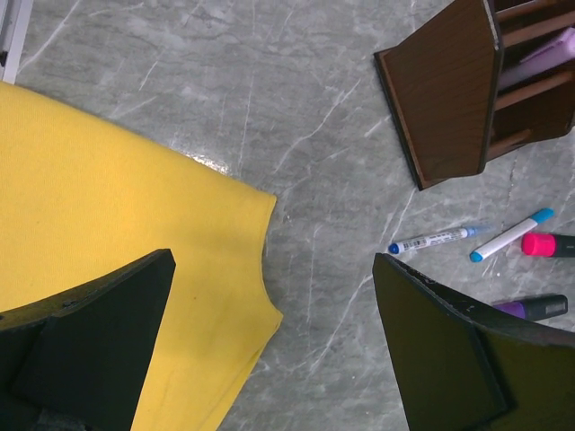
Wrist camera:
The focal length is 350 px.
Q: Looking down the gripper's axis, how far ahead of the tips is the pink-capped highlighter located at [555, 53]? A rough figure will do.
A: 188 mm.
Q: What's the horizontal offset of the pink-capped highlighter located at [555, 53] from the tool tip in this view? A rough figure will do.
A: 209 mm to the right.
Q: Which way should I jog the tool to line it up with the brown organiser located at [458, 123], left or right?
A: Right.
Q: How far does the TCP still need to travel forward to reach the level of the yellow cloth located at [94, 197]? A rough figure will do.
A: 104 mm.
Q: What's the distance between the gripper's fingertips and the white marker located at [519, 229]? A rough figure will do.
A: 374 mm.
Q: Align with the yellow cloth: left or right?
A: Left.
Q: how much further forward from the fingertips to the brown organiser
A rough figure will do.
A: 163 mm.
